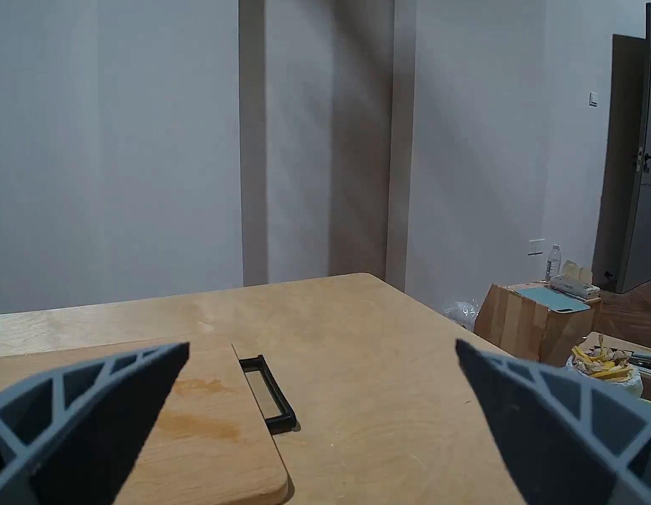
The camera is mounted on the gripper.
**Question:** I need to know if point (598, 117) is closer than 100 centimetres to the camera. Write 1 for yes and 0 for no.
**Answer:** 0

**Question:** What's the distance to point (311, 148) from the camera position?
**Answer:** Approximately 186.4 centimetres.

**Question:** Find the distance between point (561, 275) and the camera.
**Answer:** Approximately 183.7 centimetres.

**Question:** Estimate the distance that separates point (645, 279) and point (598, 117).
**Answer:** Approximately 138.3 centimetres.

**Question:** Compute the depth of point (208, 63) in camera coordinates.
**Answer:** Approximately 142.8 centimetres.

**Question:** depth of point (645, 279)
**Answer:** Approximately 304.9 centimetres.

